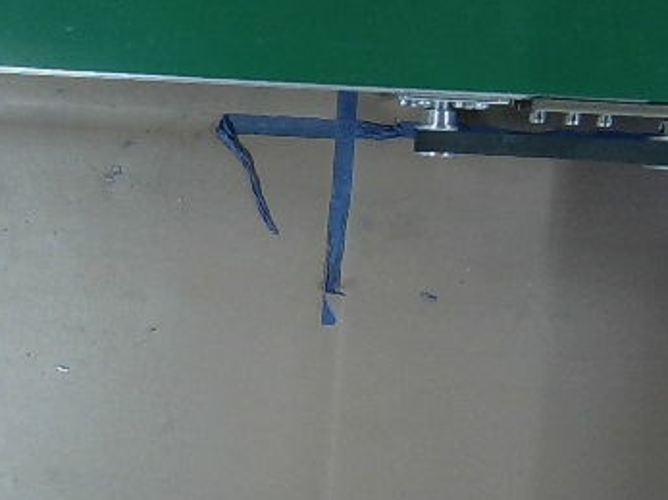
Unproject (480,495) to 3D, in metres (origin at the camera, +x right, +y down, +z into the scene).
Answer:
(0.077, 0.131, 0.491)

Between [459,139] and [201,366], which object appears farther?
[201,366]

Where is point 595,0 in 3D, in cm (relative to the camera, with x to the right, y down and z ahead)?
(11.0, -10.6, 39.3)

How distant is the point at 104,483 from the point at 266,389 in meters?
0.102

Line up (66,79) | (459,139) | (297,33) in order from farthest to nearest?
(66,79) > (459,139) > (297,33)

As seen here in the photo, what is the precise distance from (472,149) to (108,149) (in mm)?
182

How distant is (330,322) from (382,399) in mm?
50

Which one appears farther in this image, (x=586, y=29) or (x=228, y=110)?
(x=228, y=110)

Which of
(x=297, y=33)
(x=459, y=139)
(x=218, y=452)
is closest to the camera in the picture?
(x=297, y=33)

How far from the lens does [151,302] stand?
1.526ft

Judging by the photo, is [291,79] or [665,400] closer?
[291,79]

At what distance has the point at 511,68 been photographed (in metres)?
0.393

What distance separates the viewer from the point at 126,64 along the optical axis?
1.242 ft

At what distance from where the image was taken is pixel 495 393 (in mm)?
484

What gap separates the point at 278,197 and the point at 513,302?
0.134 metres

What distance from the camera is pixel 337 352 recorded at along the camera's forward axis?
0.476 meters

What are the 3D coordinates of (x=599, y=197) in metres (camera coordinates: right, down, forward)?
(0.134, -0.027, 0.475)

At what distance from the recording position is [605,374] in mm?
487

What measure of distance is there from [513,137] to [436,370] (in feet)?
0.447

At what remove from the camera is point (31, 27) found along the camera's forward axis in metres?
0.375

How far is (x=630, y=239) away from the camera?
1.572 ft

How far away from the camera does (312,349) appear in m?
0.474

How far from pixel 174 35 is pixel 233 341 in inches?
6.64
